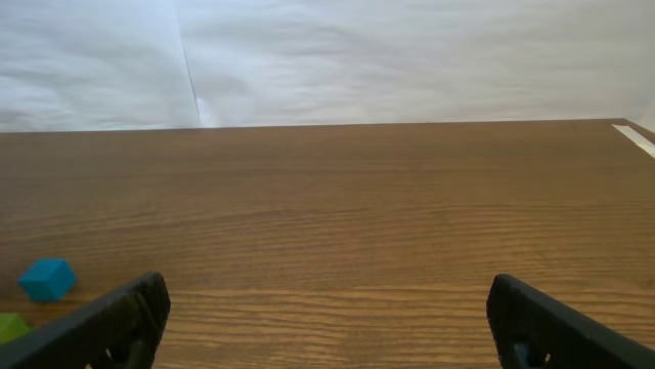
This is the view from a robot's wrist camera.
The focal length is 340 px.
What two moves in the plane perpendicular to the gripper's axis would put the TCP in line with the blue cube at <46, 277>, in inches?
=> 10.0in to the left, 5.4in down
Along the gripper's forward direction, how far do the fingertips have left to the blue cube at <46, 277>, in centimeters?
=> 14.6cm
